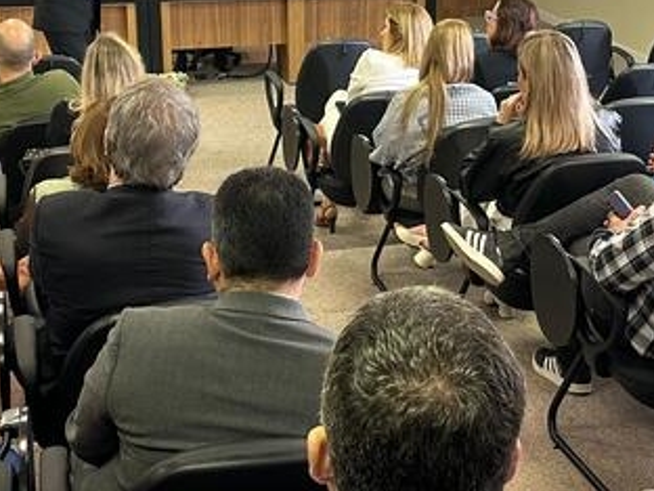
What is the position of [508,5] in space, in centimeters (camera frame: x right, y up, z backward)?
(84, 111, -539)

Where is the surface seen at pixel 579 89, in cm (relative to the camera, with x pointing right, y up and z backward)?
(82, 51, -381)

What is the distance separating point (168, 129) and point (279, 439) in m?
1.13

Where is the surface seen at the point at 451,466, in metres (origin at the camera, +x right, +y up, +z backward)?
(0.12, -0.21, -1.13)

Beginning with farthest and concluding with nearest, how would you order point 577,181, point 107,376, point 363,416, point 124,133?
1. point 577,181
2. point 124,133
3. point 107,376
4. point 363,416

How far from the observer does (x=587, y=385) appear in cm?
403

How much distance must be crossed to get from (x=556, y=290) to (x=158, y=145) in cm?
125

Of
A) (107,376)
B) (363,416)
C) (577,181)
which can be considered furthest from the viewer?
(577,181)

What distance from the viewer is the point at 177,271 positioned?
2.79m

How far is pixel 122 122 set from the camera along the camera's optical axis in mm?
2797

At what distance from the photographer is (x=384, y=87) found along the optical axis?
513 cm

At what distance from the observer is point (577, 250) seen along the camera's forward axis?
3553 mm

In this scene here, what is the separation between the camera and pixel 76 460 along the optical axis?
2.52 m

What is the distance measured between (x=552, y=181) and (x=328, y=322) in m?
1.33

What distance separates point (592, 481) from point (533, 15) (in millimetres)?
2590

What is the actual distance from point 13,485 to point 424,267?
9.99 feet

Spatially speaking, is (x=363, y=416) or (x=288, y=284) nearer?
(x=363, y=416)

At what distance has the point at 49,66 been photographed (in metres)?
5.39

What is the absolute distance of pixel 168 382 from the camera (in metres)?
2.01

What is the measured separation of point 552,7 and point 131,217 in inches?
336

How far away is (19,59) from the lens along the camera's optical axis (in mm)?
4801

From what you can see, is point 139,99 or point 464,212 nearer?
point 139,99

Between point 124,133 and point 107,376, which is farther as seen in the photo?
point 124,133
